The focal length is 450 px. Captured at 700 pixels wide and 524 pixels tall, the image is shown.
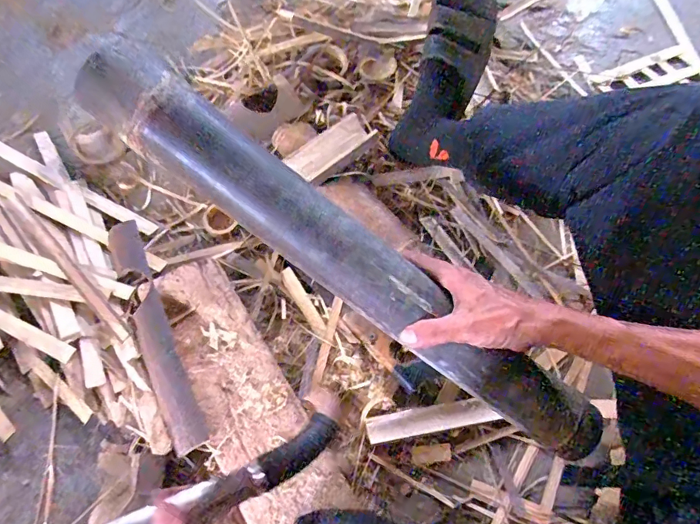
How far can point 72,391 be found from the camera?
0.593m

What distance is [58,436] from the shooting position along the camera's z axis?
58.4 cm

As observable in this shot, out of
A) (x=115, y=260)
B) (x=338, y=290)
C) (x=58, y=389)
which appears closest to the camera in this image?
(x=338, y=290)

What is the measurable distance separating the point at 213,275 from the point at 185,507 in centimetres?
30.7

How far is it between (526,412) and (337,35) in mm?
645

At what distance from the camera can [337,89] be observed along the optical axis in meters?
0.789

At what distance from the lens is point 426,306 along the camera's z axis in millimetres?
401

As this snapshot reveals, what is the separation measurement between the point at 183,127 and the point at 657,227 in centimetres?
45.4

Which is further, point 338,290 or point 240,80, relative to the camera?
point 240,80

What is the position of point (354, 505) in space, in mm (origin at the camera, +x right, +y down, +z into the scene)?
(5, 287, 533)

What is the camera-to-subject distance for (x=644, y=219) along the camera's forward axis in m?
0.455

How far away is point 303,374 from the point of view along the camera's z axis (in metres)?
0.593

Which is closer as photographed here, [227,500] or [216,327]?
[227,500]

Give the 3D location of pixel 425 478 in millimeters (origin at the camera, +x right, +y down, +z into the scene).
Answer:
(97, 276, 576)

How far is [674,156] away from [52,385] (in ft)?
2.499

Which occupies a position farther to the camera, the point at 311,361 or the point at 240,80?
the point at 240,80

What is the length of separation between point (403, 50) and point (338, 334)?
50.9 centimetres

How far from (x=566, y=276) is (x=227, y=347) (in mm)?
509

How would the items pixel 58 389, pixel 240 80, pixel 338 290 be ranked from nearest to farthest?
pixel 338 290 → pixel 58 389 → pixel 240 80

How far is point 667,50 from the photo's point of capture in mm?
888

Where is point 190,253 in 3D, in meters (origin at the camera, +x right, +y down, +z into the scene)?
(-0.242, -0.013, 0.684)

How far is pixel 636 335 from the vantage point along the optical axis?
364 mm

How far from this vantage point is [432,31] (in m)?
0.688
